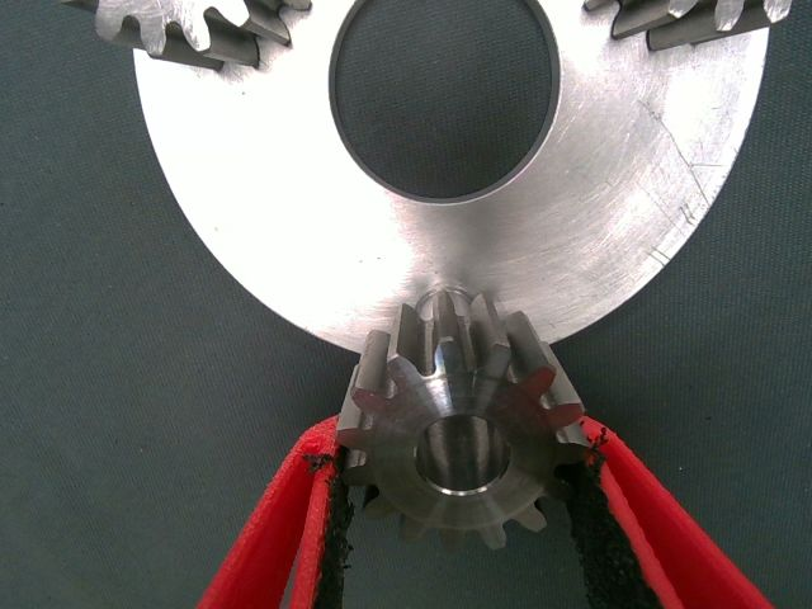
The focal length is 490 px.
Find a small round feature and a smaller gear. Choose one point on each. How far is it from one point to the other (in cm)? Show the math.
Small round feature: at (463, 453), depth ≈ 8.2 cm
Smaller gear: at (461, 412), depth ≈ 7.6 cm
Offset in the image plane ≈ 0.8 cm
Depth offset = 8.2 − 7.6 = 0.6 cm
Distance = √(offset in the image plane² + depth offset²) = √(0.8² + 0.6²) = 1.0 cm
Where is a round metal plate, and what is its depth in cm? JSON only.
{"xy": [632, 161], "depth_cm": 11.0}
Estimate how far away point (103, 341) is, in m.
0.139
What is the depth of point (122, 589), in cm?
17.3
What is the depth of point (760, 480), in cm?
15.0
